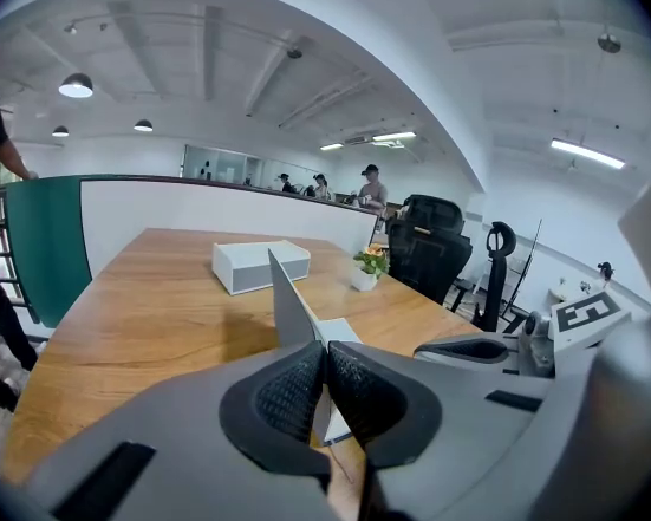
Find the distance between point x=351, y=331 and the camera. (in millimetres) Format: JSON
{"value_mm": 360}
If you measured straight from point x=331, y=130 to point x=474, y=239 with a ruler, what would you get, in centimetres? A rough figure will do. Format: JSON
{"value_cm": 506}
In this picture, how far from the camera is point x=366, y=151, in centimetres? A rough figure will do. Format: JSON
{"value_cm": 502}
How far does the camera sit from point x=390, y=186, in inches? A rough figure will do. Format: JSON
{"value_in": 184}
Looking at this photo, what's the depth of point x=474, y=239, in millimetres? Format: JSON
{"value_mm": 3269}
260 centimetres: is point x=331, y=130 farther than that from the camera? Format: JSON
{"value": true}
